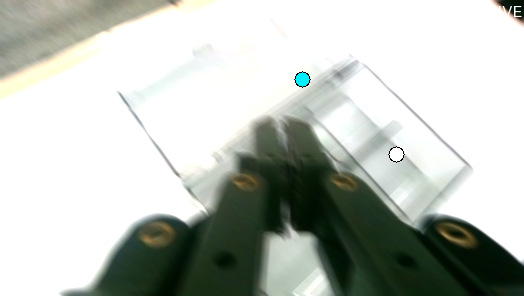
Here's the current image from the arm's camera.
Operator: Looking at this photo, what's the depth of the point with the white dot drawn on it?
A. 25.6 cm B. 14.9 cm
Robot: A
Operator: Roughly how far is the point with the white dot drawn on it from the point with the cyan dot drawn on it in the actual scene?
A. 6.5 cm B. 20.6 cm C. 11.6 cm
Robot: C
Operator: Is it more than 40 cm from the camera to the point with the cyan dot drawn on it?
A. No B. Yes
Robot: A
